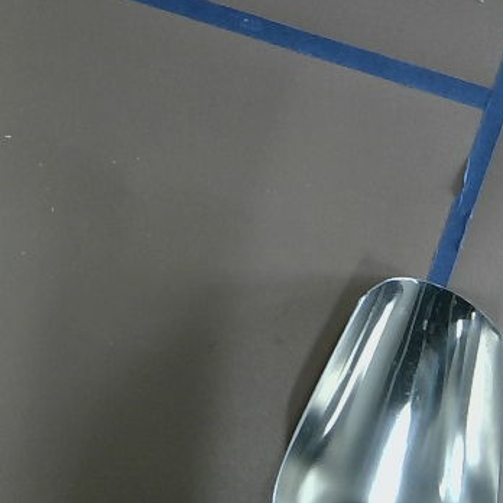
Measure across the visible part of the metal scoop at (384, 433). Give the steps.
Real size ≈ 9.3 cm
Endpoints: (297, 428), (500, 441)
Size in the image = √((500 − 297)² + (441 − 428)²) = 203 px
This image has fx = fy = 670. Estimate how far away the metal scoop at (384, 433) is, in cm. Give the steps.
Depth = focal length × real size ÷ size in the image = 670 × 9.3 ÷ 203 = 30.7 cm
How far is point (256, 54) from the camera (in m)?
0.313
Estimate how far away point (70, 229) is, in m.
0.322
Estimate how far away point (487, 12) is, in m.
0.309
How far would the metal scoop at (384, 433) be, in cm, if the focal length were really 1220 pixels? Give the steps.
Depth = focal length × real size ÷ size in the image = 1220 × 9.3 ÷ 203 = 55.9 cm
